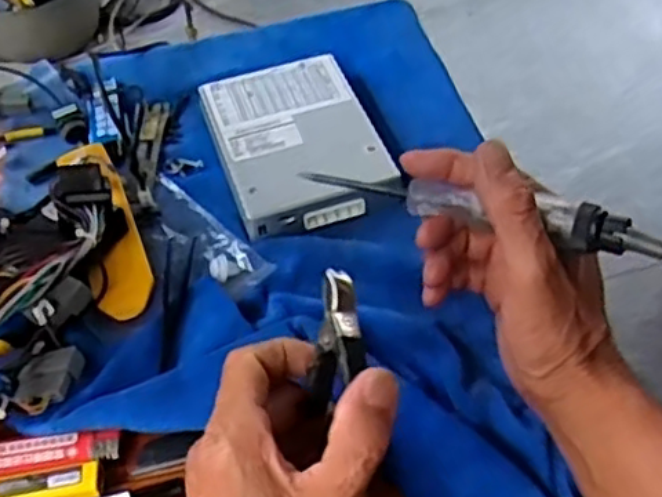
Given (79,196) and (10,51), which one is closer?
(79,196)

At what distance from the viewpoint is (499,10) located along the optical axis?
1.412m

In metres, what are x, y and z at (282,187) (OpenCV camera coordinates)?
(-0.031, -0.039, 0.514)

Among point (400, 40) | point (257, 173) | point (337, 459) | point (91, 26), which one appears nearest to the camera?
point (337, 459)

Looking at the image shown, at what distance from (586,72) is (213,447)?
113.6 cm

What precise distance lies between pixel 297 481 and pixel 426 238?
0.155 m

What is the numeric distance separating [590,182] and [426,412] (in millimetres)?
803

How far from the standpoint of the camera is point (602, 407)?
1.242ft

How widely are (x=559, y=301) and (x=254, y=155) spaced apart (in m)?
0.231

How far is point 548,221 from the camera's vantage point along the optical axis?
1.288 ft

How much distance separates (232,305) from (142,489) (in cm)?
11.4

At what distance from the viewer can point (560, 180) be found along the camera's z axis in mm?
1151

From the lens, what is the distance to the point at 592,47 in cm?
133.2

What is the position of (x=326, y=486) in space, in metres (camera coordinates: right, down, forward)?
(-0.002, 0.098, 0.334)

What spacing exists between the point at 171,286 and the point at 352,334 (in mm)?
161

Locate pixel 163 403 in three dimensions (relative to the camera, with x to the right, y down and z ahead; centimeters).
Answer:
(-9.0, 8.3, 43.2)

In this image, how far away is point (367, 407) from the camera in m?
0.341

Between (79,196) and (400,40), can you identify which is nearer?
(79,196)

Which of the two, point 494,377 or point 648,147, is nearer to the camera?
point 494,377

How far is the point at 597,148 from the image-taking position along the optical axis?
1155 millimetres

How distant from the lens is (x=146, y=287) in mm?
499

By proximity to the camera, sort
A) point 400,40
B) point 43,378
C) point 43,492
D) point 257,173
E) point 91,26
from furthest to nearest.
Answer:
1. point 91,26
2. point 400,40
3. point 257,173
4. point 43,378
5. point 43,492

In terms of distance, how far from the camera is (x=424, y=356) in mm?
461
